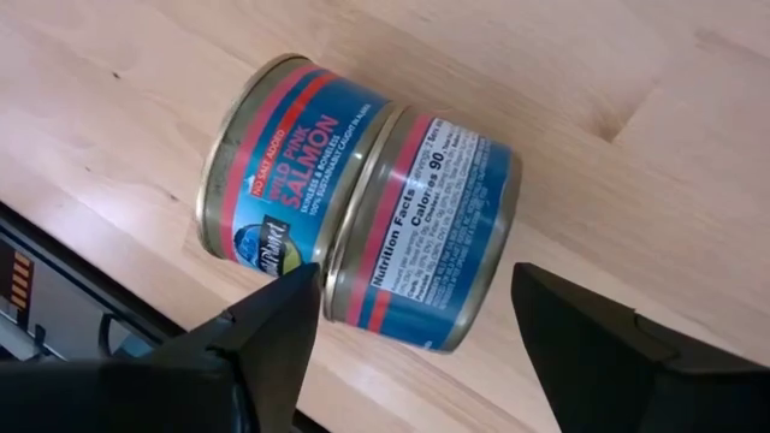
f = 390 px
Q: How far off is the blue-and-red labelled tin at pixel [306, 118] from the hand's fingertips (cm)?
A: Looks like 6.0 cm.
